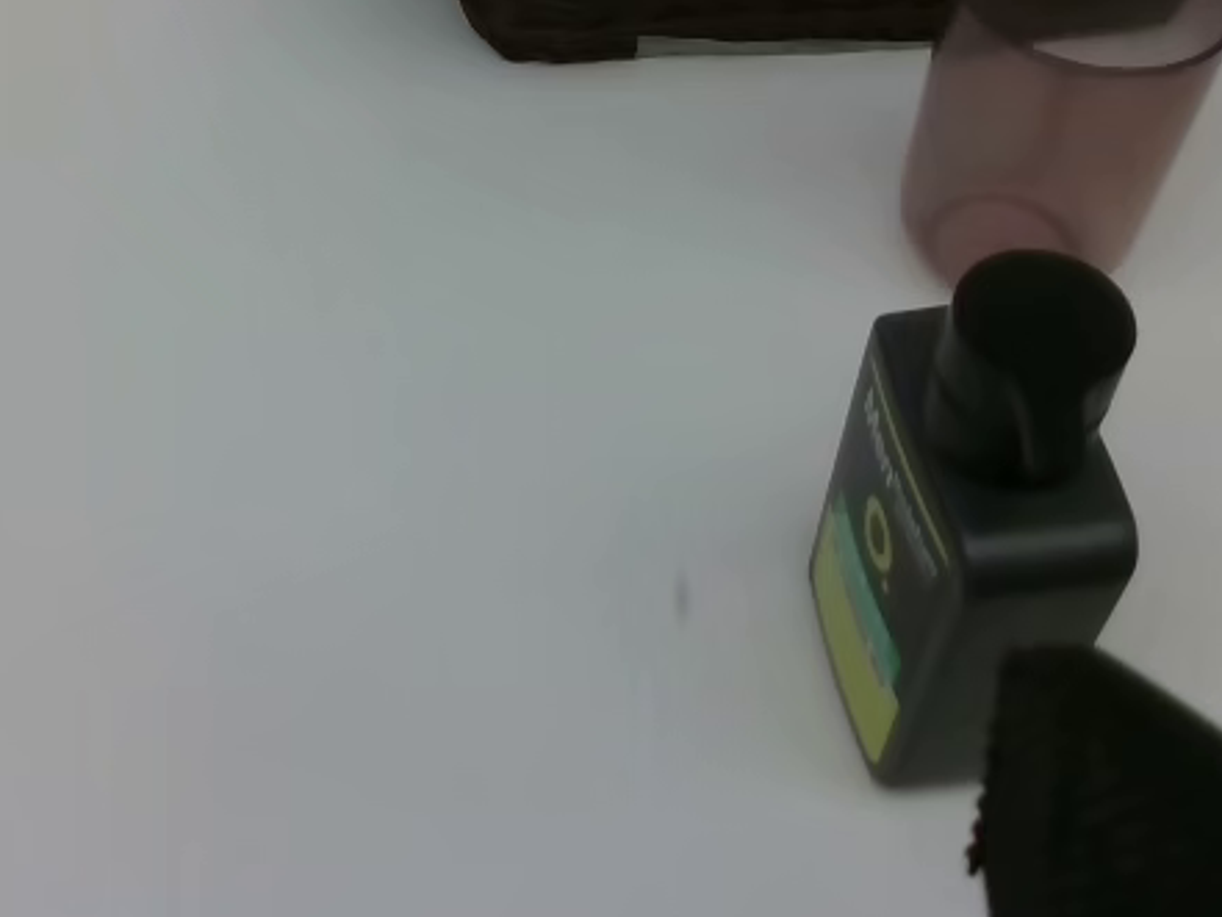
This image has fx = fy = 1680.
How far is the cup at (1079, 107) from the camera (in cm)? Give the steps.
Physical span ≈ 6.4 cm
Edges: (932, 58), (1181, 141)
Apparent span = sqrt((1181 - 932)^2 + (141 - 58)^2) = 262 px
Distance = focal length * physical span / apparent span = 1680 * 6.4 / 262 = 41.0 cm
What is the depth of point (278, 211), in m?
0.51
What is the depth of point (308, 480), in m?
0.45
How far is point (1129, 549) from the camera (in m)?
0.31
